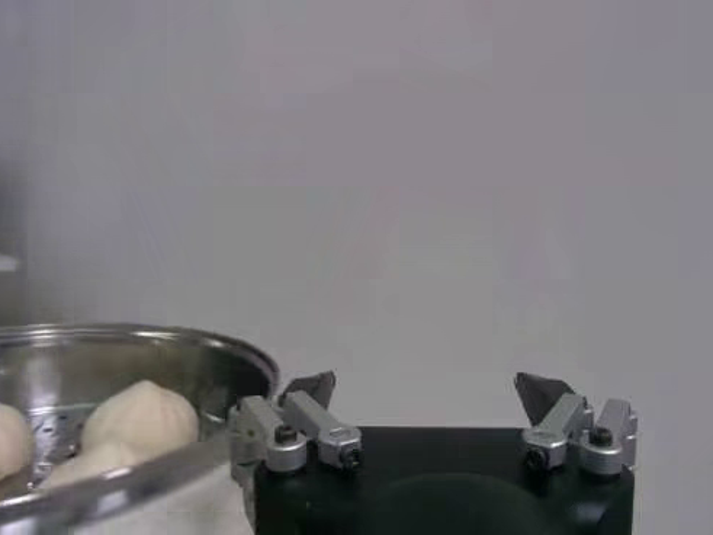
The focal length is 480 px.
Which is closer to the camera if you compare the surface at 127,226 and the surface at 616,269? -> the surface at 616,269
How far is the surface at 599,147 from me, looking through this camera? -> 0.411 meters
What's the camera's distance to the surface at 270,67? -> 0.669 meters
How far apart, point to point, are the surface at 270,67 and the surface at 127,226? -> 0.419 meters
